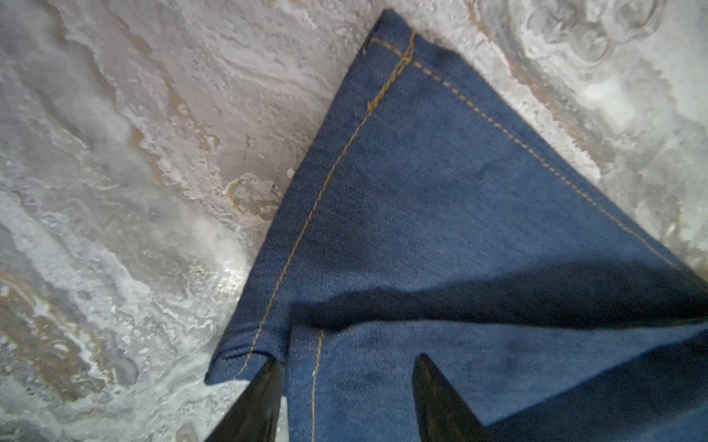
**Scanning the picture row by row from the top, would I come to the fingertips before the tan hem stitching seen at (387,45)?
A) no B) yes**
A

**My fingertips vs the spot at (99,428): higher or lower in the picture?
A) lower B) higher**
B

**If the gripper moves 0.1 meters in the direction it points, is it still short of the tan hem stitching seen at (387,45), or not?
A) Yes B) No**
B

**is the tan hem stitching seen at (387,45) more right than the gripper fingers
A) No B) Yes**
B

